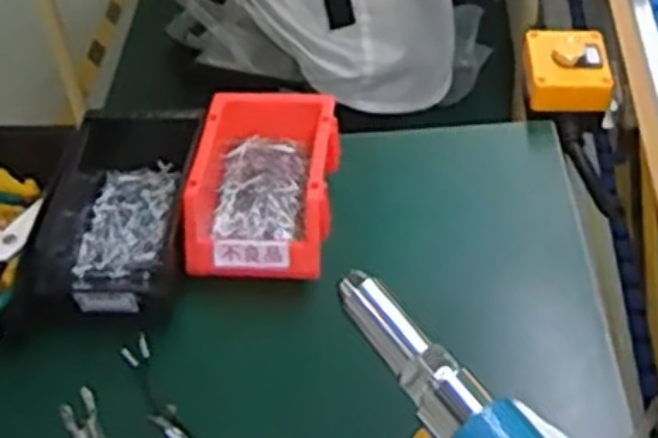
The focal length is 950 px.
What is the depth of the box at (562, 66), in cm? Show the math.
Edge pixels: (523, 76), (614, 76)
Actual size ~ 8.9 cm
Size in pixels = 614 - 523 = 91 px
Depth = focal length * actual size / size in pixels = 950 * 8.9 / 91 = 92.9 cm
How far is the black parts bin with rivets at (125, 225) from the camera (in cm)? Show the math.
Edge pixels: (122, 115), (122, 314)
Actual size ~ 16.5 cm
Size in pixels = 314 - 115 = 199 px
Depth = focal length * actual size / size in pixels = 950 * 16.5 / 199 = 78.8 cm
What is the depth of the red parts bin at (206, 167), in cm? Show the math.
Edge pixels: (261, 93), (261, 278)
Actual size ~ 15.2 cm
Size in pixels = 278 - 93 = 185 px
Depth = focal length * actual size / size in pixels = 950 * 15.2 / 185 = 78.1 cm
